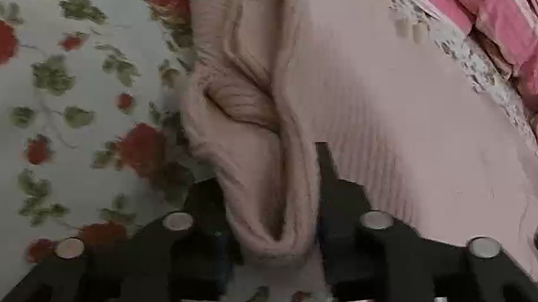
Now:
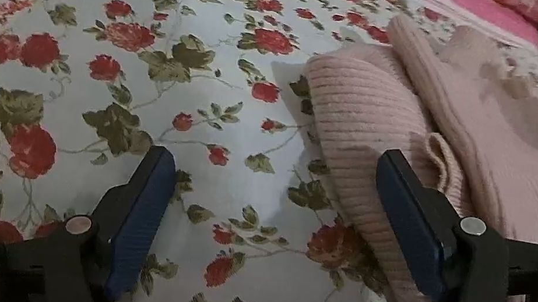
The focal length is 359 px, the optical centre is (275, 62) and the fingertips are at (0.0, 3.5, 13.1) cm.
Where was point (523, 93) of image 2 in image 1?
[414, 37]
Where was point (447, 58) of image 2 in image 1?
out of view
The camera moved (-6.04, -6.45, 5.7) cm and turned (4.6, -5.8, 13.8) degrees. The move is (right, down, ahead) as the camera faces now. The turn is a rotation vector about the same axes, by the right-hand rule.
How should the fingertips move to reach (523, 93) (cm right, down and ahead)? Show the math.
In image 1: (414, 37)
Lens distortion: too large to triangulate
Depth ≈ 25.5 cm
Right of the camera ≈ 21.3 cm
Down from the camera ≈ 2.7 cm
From the fingertips = (right, down, depth) − fingertips = (21.3, 2.7, 25.5) − (0.0, 3.5, 13.1) = (21.3, -0.8, 12.4) cm
Between the fingers? no
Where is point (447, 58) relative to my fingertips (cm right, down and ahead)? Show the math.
In image 1: out of view, so can't triangulate
Depth ≈ 24.5 cm
Right of the camera ≈ 12.8 cm
Down from the camera ≈ -0.3 cm
From the fingertips = (right, down, depth) − fingertips = (12.8, -0.3, 24.5) − (0.0, 3.5, 13.1) = (12.8, -3.8, 11.4) cm
Between the fingers? no
